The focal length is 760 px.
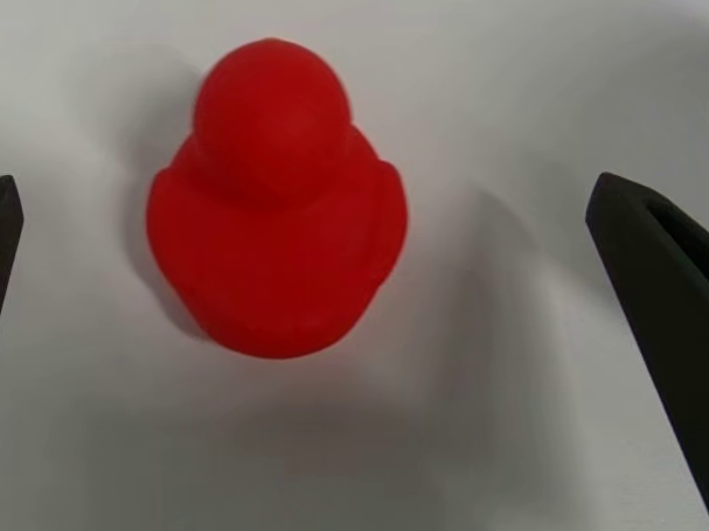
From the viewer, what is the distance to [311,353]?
13.6cm

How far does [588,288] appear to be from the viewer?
15.4cm

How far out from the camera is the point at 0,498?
13.2cm

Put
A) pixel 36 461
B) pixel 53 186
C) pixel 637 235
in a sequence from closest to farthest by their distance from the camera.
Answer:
1. pixel 637 235
2. pixel 36 461
3. pixel 53 186

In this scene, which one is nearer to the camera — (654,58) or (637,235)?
(637,235)

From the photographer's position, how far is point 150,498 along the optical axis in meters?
0.135

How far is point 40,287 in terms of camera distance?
0.148 metres

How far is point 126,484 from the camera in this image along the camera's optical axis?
13.5cm

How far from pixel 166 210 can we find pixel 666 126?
10.8 centimetres

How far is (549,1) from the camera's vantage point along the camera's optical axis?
180 mm

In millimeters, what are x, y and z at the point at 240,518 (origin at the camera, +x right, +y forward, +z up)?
(-21, 135, -45)

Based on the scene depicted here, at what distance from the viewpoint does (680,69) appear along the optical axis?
175 millimetres

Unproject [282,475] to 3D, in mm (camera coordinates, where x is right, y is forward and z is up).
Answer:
(-14, 138, -38)

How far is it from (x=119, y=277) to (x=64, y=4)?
0.244ft

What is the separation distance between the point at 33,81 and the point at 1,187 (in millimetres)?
69

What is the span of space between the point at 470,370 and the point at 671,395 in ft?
0.149

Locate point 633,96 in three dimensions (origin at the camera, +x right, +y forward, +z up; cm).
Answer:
(6.0, 17.1, 3.7)

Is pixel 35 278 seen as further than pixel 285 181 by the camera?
Yes

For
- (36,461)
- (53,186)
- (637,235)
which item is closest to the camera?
(637,235)

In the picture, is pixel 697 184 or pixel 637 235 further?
pixel 697 184

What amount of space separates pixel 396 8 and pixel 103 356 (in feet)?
0.341

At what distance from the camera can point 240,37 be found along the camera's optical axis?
0.566 ft
